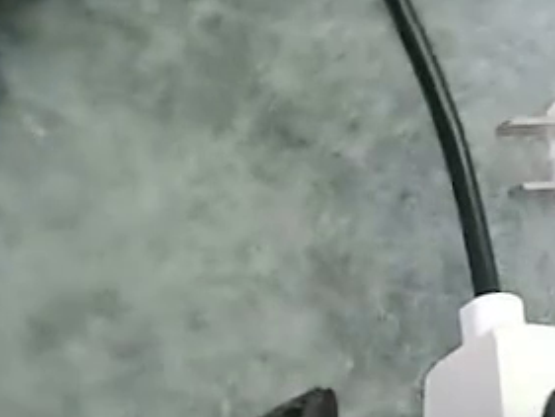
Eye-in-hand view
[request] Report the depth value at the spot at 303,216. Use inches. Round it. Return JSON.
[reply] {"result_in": 6}
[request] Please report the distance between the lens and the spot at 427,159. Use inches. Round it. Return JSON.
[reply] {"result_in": 6}
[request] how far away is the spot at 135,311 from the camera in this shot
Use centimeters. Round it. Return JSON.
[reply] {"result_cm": 14}
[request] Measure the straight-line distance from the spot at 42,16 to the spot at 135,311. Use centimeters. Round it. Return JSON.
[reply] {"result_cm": 5}
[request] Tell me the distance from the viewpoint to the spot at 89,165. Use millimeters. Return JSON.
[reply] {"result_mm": 139}
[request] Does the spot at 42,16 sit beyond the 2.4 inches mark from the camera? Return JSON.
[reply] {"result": true}
